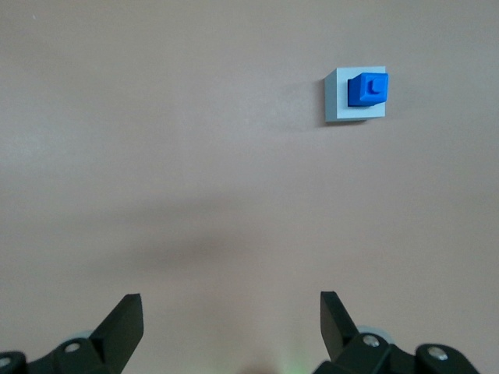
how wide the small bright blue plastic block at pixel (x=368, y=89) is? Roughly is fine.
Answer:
7 centimeters
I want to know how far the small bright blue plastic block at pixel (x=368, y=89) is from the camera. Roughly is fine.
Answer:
50 centimeters
